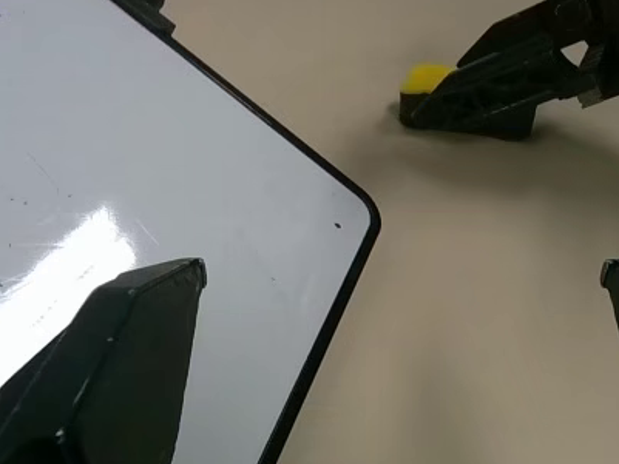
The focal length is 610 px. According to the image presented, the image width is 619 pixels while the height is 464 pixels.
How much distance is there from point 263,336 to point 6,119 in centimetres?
9.2

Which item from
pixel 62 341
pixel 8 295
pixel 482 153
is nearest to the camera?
pixel 62 341

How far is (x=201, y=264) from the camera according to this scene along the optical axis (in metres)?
0.106

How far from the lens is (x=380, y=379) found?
7.85 inches

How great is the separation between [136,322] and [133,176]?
0.115m

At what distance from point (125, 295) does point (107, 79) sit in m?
0.138

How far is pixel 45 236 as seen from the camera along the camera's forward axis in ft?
0.520

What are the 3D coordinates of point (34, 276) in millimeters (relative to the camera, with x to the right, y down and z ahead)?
(-66, 11, 152)

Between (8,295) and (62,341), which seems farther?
(8,295)

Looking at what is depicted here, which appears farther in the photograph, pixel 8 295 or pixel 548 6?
pixel 548 6

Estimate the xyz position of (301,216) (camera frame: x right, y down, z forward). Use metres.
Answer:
(-0.002, -0.005, 0.212)

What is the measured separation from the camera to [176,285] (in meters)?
0.092

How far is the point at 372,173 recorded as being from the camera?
285 millimetres

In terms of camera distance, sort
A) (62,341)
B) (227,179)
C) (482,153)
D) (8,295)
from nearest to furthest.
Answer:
(62,341)
(8,295)
(227,179)
(482,153)

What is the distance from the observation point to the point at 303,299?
194 mm

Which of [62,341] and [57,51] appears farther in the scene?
[57,51]

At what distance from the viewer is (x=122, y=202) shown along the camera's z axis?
17.6 centimetres

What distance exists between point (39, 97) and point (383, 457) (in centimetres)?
14.3

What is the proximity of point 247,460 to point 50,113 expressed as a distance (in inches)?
4.36

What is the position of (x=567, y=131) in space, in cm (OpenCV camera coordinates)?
(13.2, -5.1, 30.2)

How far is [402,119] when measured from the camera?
1.039 feet

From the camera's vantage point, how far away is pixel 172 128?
0.200 metres

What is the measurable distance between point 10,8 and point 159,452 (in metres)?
0.160
